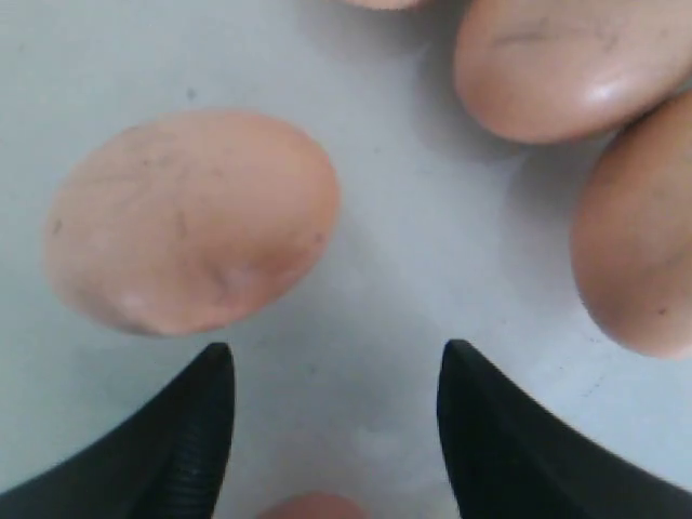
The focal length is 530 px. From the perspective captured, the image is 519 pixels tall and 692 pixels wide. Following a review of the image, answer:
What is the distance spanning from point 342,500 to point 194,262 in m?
0.073

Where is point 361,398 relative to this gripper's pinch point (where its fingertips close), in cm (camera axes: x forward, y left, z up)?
(1.7, -0.5, -0.9)

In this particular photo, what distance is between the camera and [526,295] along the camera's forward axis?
139mm

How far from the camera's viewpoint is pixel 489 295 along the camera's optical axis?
138mm

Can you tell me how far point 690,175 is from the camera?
3.65 inches

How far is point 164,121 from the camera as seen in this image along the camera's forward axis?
0.426ft

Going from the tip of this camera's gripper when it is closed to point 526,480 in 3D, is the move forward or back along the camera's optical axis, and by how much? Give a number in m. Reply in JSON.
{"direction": "back", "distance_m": 0.045}

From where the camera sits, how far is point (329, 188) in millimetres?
132

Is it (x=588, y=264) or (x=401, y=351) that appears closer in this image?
(x=588, y=264)

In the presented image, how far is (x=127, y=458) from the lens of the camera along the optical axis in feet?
0.242

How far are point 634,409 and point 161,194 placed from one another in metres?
0.132

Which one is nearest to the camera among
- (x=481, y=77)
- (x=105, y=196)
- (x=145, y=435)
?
(x=145, y=435)

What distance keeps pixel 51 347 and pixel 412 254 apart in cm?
9.2

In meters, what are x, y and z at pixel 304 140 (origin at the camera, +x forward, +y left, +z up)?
(0.133, 0.010, 0.024)

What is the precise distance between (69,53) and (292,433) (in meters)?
0.108

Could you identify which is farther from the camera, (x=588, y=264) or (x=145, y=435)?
(x=588, y=264)

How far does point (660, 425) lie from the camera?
0.470 feet

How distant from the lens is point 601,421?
14.2 centimetres

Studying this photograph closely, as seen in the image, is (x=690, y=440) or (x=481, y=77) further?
(x=690, y=440)

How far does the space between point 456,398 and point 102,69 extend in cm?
11.2

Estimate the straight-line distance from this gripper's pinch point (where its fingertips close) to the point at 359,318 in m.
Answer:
0.020

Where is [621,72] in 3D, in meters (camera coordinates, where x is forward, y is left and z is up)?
(0.095, -0.049, 0.029)

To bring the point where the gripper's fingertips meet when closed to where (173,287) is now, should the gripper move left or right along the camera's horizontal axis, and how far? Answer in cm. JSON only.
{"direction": "left", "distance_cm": 3.6}

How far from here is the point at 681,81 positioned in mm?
97

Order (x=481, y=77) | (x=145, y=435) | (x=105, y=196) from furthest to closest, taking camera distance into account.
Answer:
(x=105, y=196)
(x=481, y=77)
(x=145, y=435)

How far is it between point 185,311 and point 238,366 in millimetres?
26

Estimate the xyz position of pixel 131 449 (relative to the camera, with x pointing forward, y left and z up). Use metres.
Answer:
(0.076, 0.030, -0.030)
